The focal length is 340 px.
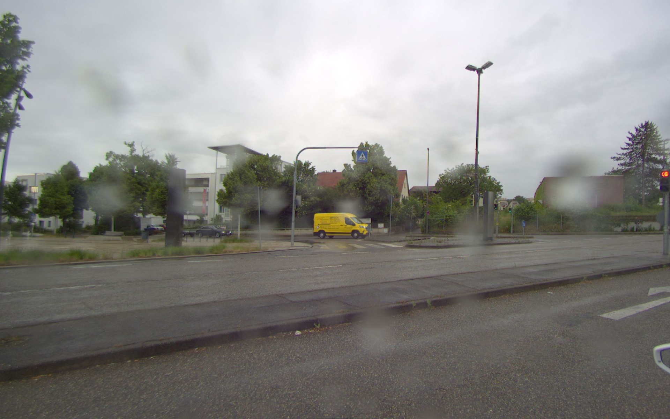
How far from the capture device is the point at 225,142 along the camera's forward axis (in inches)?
2622

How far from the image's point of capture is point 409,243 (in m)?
17.7

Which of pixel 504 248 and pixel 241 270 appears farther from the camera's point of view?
pixel 504 248

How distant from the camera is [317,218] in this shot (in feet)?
114

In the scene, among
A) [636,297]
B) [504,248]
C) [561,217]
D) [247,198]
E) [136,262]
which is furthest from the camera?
[561,217]

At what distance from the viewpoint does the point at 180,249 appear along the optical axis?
13.0 metres

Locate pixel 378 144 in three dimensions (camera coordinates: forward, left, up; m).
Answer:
(43.66, -5.18, 8.28)

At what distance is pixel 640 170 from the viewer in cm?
6709

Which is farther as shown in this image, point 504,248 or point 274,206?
point 274,206

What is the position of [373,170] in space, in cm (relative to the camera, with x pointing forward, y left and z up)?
(4456, -463, 521)

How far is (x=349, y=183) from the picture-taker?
42339 mm

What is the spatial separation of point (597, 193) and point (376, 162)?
53.4 m

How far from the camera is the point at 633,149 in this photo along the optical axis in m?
64.3

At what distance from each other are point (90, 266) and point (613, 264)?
14.3m

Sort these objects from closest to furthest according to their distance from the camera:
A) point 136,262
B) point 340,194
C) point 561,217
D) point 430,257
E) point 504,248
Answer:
point 136,262 < point 430,257 < point 504,248 < point 561,217 < point 340,194

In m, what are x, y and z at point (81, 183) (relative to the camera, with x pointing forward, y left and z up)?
(65.55, 48.78, 5.31)

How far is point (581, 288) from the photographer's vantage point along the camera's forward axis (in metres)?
7.17

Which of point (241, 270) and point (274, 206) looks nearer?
point (241, 270)

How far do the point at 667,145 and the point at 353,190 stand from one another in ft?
240

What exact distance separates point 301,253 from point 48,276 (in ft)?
23.9

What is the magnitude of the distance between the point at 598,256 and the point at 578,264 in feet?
9.82

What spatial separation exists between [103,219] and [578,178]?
91633 millimetres

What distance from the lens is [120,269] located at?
883 centimetres
